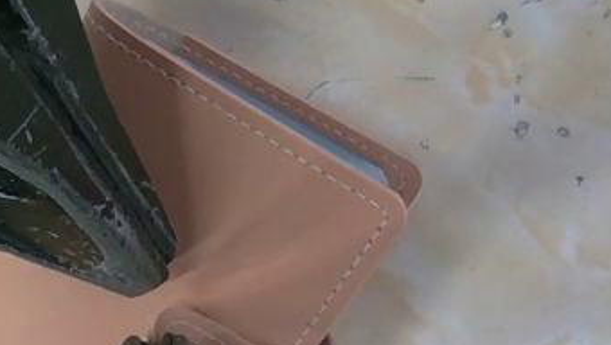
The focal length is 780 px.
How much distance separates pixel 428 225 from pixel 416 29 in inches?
1.58

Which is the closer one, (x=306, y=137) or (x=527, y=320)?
(x=306, y=137)

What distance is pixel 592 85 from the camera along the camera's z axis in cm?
15.9

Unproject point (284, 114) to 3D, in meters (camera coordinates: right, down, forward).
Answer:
(-0.005, -0.012, 0.162)

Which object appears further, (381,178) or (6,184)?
(381,178)

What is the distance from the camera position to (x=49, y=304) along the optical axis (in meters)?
0.162

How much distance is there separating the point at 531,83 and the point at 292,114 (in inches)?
1.81

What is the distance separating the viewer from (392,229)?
0.142 meters

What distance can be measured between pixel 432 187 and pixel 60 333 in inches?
3.35

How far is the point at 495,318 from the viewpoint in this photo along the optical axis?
0.562 feet

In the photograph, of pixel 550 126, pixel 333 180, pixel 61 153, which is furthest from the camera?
pixel 550 126

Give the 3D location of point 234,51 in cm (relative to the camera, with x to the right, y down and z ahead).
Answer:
(-1.5, -2.5, 16.5)

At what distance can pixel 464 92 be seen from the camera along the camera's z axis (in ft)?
0.531

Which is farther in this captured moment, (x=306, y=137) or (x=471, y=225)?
(x=471, y=225)

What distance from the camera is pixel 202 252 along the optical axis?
147mm

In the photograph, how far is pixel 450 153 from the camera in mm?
165

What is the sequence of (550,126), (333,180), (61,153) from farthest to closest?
(550,126)
(333,180)
(61,153)

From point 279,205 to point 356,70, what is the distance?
3.6cm

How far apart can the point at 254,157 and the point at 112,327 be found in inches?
2.00

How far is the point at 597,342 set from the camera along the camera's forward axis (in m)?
0.170

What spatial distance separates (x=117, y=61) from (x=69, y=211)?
0.039 metres

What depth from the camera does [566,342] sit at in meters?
0.170

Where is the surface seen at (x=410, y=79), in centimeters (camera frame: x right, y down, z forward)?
(2.0, -1.8, 16.3)
